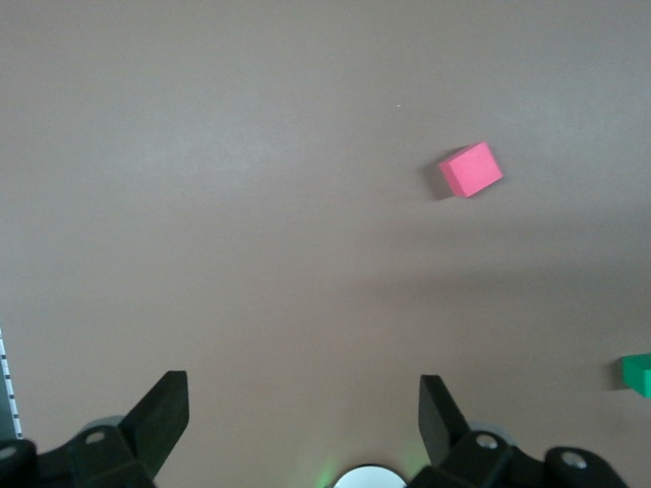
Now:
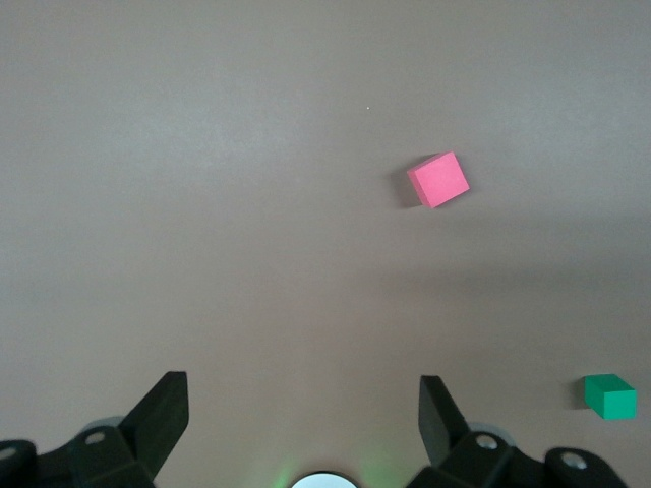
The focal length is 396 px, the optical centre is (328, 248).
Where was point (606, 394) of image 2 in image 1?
[646, 373]
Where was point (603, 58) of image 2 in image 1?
[624, 46]
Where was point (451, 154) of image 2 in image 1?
[483, 144]
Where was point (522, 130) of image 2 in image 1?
[548, 119]
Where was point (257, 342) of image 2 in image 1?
[299, 338]
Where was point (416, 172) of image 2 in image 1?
[449, 164]
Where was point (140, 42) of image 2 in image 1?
[179, 53]
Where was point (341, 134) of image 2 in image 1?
[374, 132]
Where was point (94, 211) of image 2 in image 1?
[137, 218]
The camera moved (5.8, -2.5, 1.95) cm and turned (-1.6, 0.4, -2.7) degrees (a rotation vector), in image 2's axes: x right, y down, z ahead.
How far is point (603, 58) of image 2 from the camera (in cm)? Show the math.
In image 1: (624, 46)
Lens distortion: small
Corrected for the turn = (624, 46) rotated by (1.6, -0.4, 2.7) degrees = (633, 47)
Parallax in x = 633 - 603 = 30 px
Pixels from centre = 633 - 328 = 305 px
Depth = (focal length × move right - pixels from centre × move ahead) / parallax = (396 × 5.8 - 305 × 1.95) / 30 = (2296.8 - 594.75) / 30 = 1702.05 / 30 = 56.7 cm
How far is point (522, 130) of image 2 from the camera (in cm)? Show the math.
In image 1: (548, 119)
Lens distortion: small
Corrected for the turn = (548, 119) rotated by (1.6, -0.4, 2.7) degrees = (553, 118)
Parallax in x = 553 - 522 = 31 px
Pixels from centre = 553 - 328 = 225 px
Depth = (focal length × move right - pixels from centre × move ahead) / parallax = (396 × 5.8 - 225 × 1.95) / 31 = (2296.8 - 438.75) / 31 = 1858.05 / 31 = 59.9 cm
